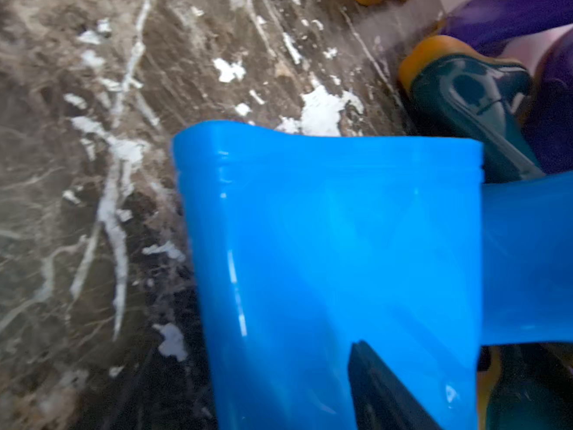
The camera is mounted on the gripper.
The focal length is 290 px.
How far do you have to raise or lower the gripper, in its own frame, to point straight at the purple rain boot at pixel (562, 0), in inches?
4.5 in up

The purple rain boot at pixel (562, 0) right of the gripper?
yep

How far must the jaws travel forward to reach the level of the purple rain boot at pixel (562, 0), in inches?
9.9 in

